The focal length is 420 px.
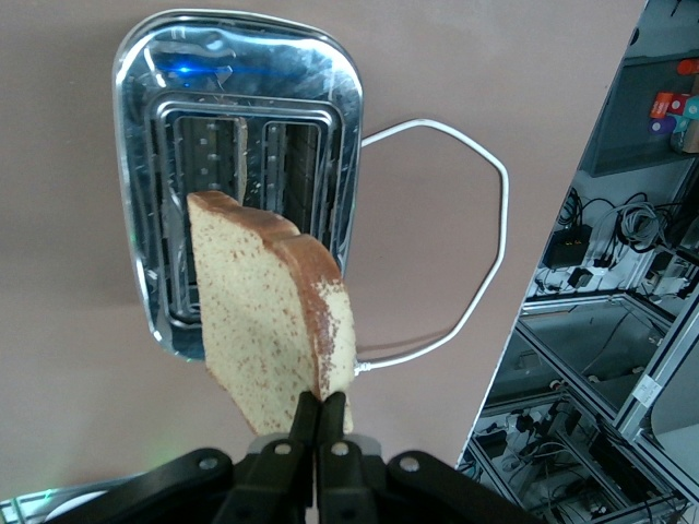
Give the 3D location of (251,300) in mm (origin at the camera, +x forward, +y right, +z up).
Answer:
(183, -44, -16)

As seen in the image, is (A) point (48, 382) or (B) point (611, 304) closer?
(A) point (48, 382)

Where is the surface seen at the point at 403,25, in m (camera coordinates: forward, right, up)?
(0.433, 0.053, 0.246)

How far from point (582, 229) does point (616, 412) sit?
693mm

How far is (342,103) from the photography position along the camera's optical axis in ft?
0.90

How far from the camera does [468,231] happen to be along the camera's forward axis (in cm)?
59.6

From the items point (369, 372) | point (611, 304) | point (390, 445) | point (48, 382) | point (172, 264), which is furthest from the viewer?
point (611, 304)

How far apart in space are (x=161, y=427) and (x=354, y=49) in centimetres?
54.0

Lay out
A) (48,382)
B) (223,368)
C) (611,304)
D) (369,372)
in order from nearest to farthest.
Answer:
(223,368), (48,382), (369,372), (611,304)

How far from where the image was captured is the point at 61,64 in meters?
0.35

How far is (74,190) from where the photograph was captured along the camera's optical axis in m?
0.40

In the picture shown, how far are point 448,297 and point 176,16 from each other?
518 mm

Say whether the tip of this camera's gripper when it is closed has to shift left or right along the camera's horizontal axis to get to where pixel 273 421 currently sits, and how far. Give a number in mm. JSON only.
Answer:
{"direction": "left", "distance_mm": 24}

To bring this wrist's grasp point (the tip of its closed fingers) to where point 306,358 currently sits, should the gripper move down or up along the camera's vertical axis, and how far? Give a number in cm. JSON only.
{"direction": "up", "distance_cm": 2.5}

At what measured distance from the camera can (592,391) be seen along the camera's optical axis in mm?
1318

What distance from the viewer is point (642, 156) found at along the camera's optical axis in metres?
1.53

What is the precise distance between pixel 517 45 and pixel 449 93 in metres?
0.10

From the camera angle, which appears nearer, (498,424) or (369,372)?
(369,372)

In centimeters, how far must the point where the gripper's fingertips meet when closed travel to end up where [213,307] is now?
8.9

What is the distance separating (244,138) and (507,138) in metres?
0.39

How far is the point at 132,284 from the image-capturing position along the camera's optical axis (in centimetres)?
46.8

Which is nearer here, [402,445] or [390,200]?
[390,200]

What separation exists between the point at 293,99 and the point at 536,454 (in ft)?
8.86

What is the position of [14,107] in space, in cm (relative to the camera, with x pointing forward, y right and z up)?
(35.7, -28.8, 13.3)

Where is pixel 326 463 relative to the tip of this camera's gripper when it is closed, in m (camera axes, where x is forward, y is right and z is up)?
(-0.053, 0.004, 0.007)

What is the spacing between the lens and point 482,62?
1.580ft

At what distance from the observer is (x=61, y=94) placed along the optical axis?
0.36m
